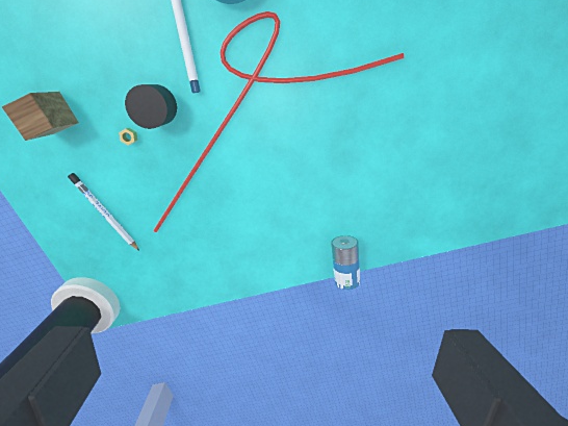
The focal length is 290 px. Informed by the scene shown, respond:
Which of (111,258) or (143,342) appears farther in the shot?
(143,342)

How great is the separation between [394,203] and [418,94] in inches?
4.95

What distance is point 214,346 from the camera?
1.33 m

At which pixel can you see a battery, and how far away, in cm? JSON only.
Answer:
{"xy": [345, 261], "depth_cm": 36.0}

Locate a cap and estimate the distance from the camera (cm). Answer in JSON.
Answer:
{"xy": [150, 105], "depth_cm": 28.6}

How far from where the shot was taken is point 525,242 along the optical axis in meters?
1.09

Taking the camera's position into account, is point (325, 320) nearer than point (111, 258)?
No

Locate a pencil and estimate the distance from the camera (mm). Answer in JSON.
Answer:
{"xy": [102, 209], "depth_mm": 360}

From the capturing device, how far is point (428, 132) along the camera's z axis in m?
0.33

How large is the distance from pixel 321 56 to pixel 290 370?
1410 millimetres

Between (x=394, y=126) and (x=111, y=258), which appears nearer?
(x=394, y=126)

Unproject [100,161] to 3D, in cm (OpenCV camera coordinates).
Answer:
(-22.2, -6.2, 34.2)

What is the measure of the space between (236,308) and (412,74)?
1.13 metres

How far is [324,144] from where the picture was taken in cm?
33.3

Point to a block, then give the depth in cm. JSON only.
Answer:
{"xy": [40, 115], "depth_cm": 27.9}

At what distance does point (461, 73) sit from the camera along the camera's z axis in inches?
11.91

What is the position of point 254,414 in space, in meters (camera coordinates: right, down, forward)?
(-0.157, 1.029, 1.525)

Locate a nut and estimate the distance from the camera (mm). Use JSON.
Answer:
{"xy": [125, 139], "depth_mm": 326}

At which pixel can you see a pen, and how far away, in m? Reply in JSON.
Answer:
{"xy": [181, 23], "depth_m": 0.275}

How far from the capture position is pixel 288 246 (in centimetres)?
38.9

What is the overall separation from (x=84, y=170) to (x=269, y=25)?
273mm

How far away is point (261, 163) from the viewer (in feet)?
1.12

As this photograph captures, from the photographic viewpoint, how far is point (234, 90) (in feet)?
1.01
